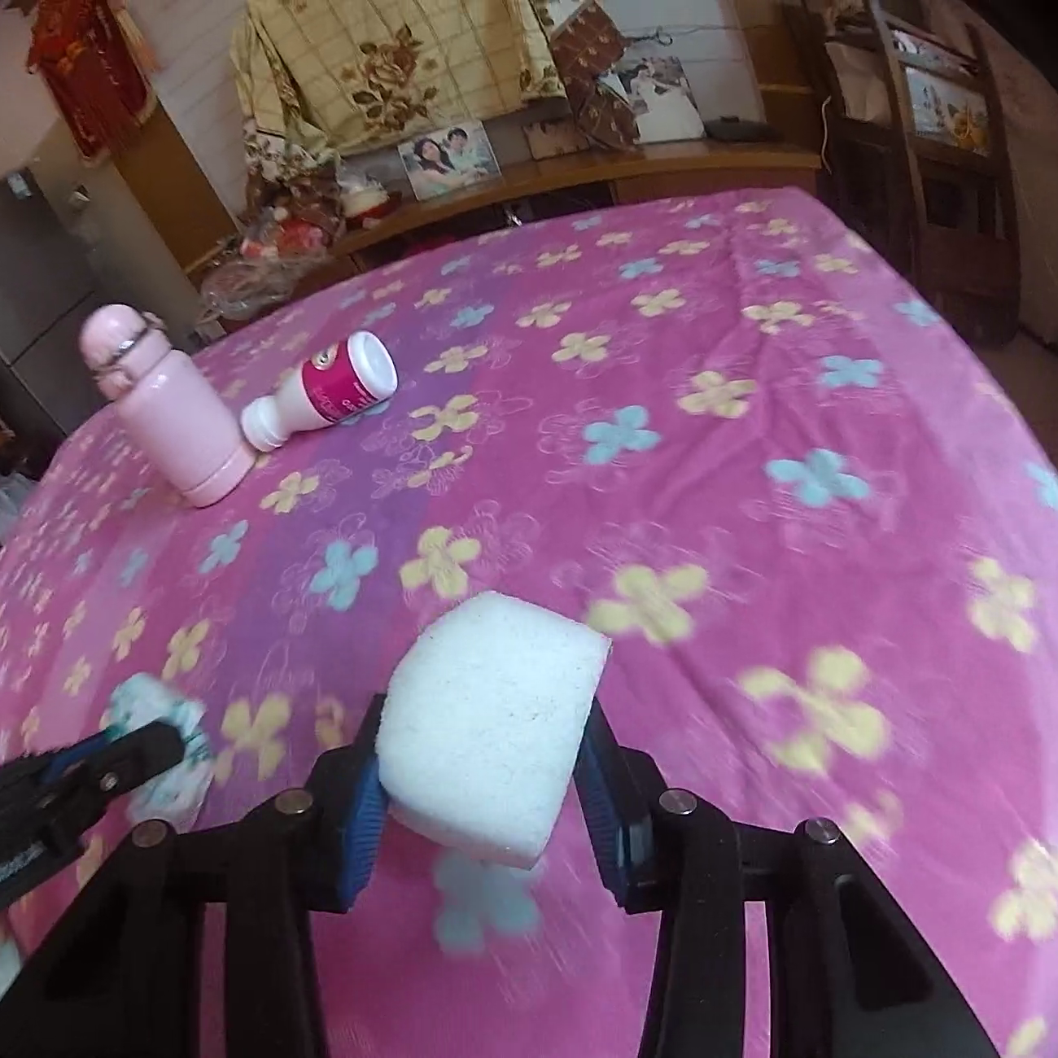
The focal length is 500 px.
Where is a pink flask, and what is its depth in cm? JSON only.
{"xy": [169, 409], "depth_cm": 27.4}
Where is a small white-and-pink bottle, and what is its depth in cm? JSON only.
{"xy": [337, 383], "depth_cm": 28.9}
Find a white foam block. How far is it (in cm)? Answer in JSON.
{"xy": [491, 699], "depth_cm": 9.8}
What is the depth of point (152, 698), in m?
0.16
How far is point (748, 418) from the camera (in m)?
0.20
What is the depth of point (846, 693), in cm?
12.2
